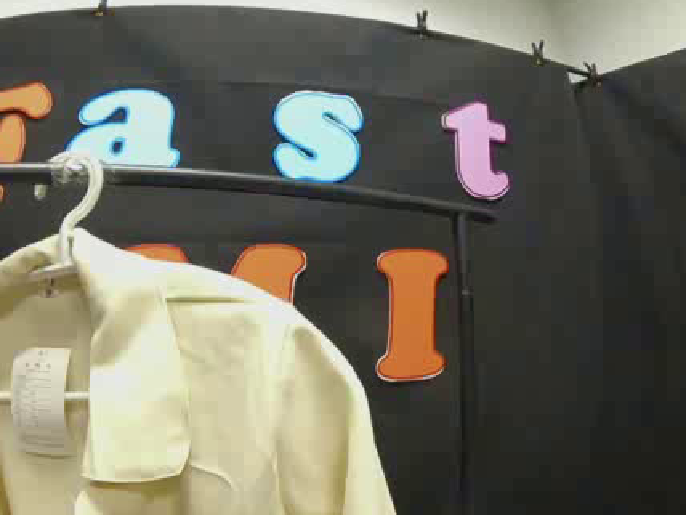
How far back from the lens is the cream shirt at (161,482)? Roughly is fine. Around 0.26 meters.
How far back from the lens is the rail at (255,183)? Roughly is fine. Around 0.42 meters.
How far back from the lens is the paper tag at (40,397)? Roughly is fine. Around 0.30 meters.
